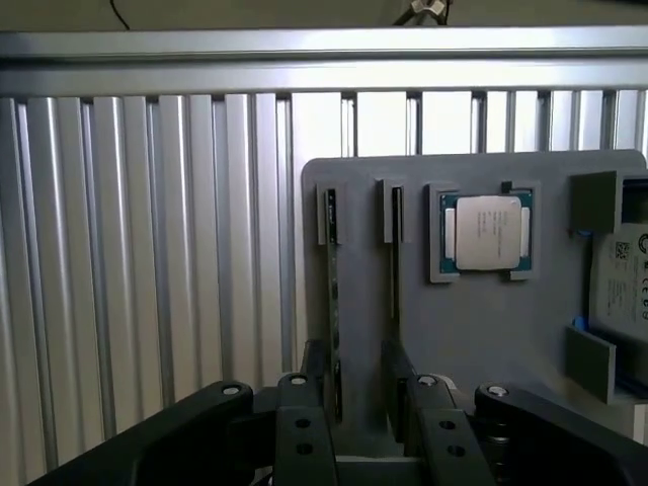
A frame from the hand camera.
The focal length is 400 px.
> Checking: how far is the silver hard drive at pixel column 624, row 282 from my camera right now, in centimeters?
It's roughly 21.2 cm from the lens.
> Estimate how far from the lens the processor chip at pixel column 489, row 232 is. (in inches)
Around 9.0 in.
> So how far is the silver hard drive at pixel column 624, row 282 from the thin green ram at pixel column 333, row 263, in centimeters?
Just about 15.7 cm.
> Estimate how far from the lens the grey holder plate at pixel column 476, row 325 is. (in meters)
The grey holder plate at pixel column 476, row 325 sits about 0.247 m away.
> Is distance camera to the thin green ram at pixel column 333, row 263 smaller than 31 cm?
yes
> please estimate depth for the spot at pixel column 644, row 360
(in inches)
Maybe 7.9 in.
